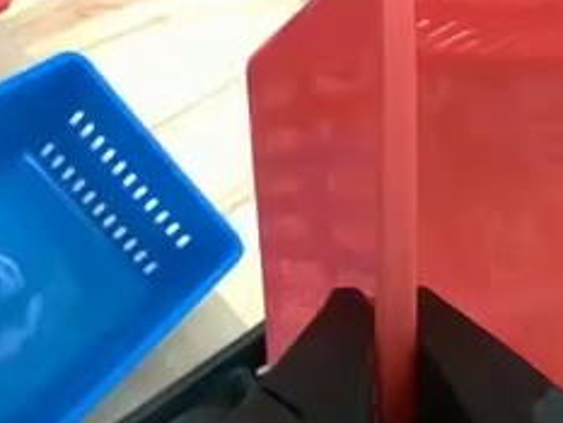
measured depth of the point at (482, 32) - 16.5 cm.
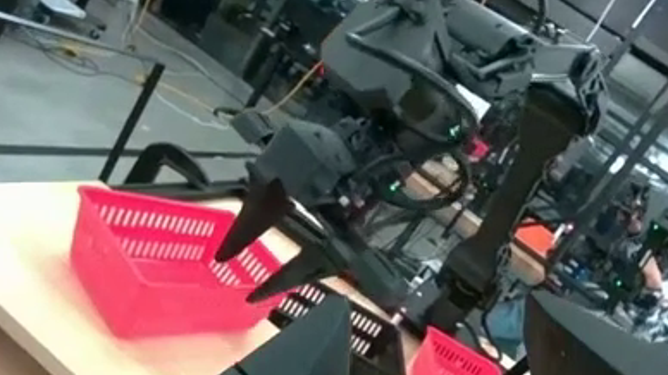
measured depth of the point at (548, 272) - 203.5 cm.
